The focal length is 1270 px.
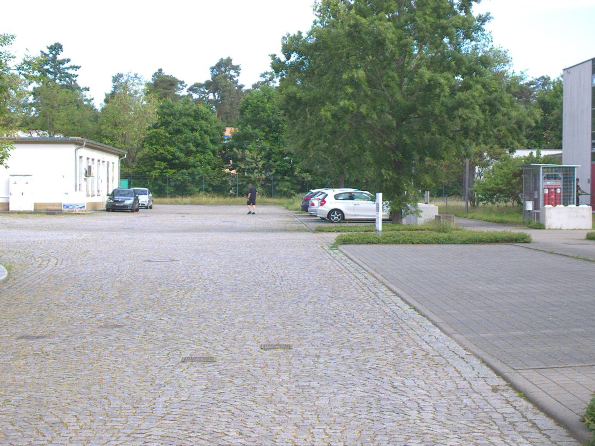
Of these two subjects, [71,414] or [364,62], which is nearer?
[71,414]

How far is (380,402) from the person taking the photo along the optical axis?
966 centimetres

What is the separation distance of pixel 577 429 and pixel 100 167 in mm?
69175

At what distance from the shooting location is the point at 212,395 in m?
9.70

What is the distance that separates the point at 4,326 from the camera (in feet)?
47.4

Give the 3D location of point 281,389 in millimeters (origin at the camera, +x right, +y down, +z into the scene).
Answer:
(-127, 1308, 10092)

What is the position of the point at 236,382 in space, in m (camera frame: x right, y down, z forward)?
(-0.50, 1.31, 10.48)

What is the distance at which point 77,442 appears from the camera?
7949 mm

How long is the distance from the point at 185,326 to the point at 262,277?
7919mm

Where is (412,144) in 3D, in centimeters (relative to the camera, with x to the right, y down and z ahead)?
(390, -266, 4316)

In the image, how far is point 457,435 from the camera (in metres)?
8.47

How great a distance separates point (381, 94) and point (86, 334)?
2958 cm

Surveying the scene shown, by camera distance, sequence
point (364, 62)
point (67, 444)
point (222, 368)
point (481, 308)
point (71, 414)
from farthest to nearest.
point (364, 62)
point (481, 308)
point (222, 368)
point (71, 414)
point (67, 444)

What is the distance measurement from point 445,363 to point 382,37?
100 feet

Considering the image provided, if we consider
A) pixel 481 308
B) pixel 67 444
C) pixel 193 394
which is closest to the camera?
pixel 67 444

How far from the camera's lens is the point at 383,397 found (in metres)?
9.87

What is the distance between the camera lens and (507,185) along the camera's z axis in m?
58.8

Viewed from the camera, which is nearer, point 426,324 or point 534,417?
point 534,417

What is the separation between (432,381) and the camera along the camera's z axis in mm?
10804

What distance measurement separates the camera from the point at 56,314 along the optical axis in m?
16.0

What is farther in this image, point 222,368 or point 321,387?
point 222,368

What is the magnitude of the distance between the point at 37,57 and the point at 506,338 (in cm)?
736

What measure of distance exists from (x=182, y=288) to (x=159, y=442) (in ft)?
39.1
